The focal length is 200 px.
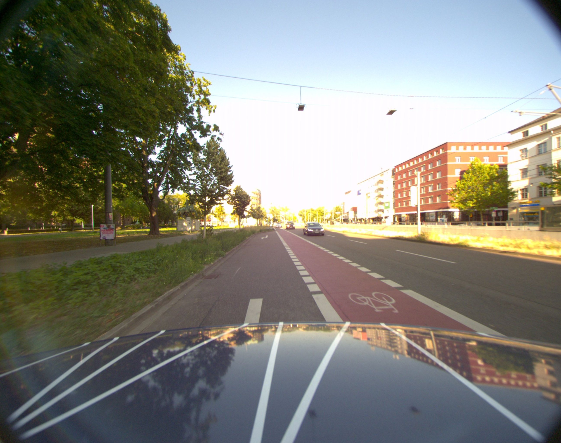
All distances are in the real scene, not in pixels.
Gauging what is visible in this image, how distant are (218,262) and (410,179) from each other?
6938 centimetres

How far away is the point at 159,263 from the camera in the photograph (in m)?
6.81

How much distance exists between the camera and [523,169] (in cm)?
3372

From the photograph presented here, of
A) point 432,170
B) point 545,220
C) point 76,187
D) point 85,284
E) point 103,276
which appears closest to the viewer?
point 85,284

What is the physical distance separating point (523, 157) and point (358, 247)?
147 feet

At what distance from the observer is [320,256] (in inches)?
368

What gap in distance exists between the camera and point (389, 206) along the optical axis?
72.3 metres

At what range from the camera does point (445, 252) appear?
901 cm

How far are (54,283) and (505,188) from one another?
167 ft

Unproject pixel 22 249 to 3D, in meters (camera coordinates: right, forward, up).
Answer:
(-14.55, 11.06, -1.43)

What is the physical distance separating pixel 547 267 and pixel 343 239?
11227 mm

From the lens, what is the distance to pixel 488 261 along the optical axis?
7.13 m

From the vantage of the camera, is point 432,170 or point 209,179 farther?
point 432,170

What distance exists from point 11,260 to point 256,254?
378 inches

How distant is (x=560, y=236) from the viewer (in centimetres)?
938

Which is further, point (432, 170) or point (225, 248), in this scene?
point (432, 170)

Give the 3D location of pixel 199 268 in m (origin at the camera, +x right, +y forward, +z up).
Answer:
(-2.89, 6.95, -1.57)

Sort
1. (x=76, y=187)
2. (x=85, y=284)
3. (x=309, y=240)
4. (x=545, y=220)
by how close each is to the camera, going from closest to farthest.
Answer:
(x=85, y=284), (x=545, y=220), (x=309, y=240), (x=76, y=187)

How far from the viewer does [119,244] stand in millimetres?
13340

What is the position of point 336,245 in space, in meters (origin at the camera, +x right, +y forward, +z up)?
(3.58, 12.89, -1.43)

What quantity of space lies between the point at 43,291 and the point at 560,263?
13.6 m

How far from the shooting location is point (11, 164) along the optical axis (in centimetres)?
938

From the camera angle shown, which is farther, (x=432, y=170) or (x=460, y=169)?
(x=432, y=170)
